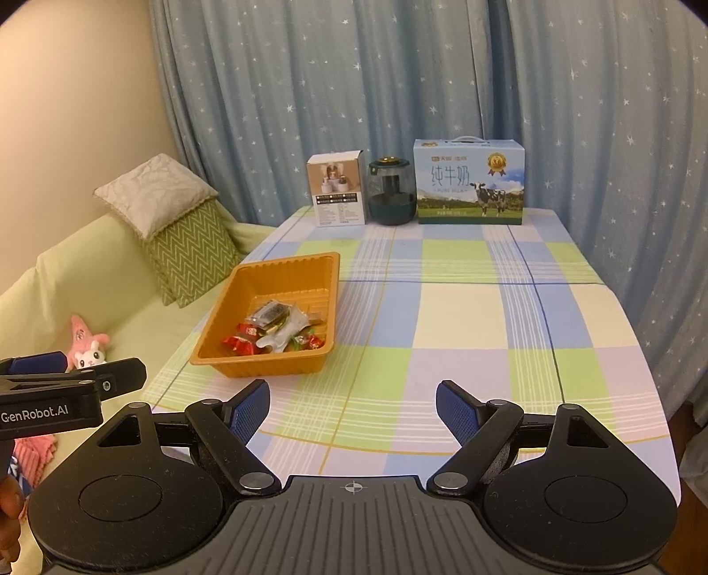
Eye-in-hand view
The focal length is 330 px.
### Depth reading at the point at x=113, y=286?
It's about 116.2 centimetres away.

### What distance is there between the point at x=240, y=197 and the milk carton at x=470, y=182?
123.5 centimetres or so.

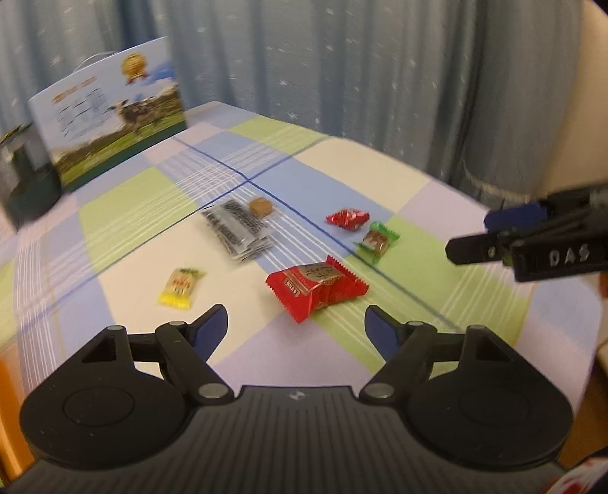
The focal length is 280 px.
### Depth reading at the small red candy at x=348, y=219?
It's about 27.0 centimetres away.

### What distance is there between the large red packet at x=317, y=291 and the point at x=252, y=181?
20.3 centimetres or so.

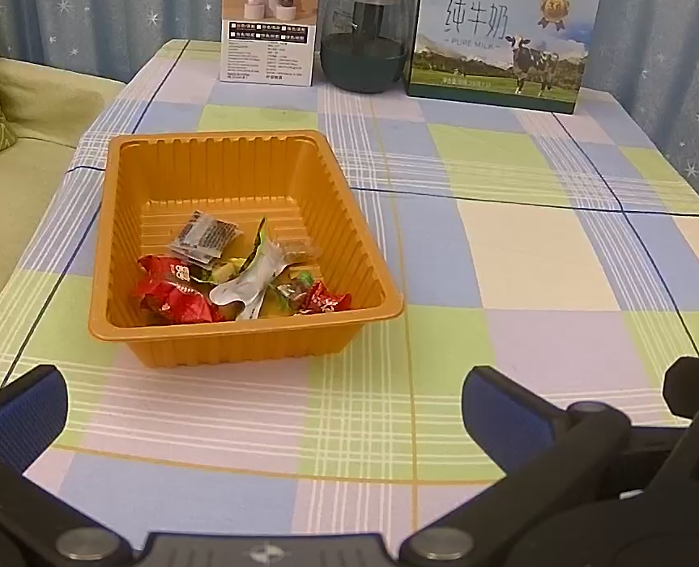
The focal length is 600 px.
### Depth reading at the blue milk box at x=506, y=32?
It's about 80.1 centimetres away.

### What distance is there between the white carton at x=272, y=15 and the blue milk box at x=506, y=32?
33.7 centimetres or so.

